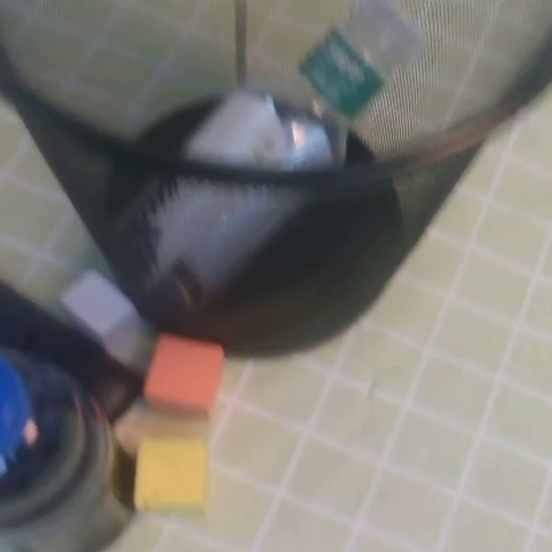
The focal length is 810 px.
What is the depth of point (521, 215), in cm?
53.4
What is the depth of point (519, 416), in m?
0.487
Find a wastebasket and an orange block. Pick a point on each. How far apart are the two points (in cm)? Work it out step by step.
Wastebasket: pixel (131, 79), depth ≈ 47.6 cm
Orange block: pixel (181, 386), depth ≈ 42.4 cm
Gap in the image plane ≈ 18.1 cm
Depth gap = 47.6 − 42.4 = 5.2 cm
Total distance = √(gap in the image plane² + depth gap²) = √(18.1² + 5.2²) = 18.8 cm
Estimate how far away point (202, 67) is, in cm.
49.1
